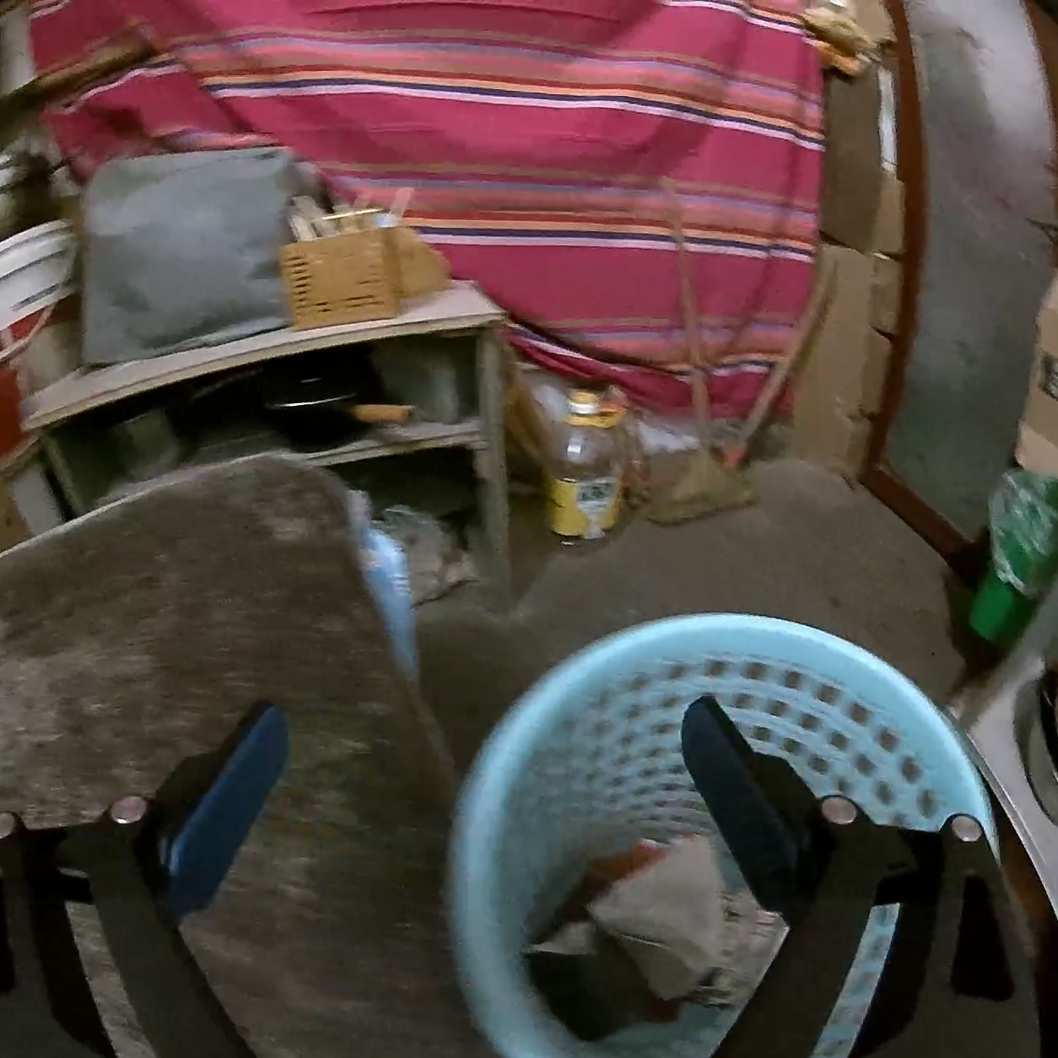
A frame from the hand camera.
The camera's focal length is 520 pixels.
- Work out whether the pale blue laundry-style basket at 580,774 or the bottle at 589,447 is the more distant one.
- The bottle.
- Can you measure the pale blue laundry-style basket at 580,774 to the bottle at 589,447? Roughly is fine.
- Approx. 83 cm.
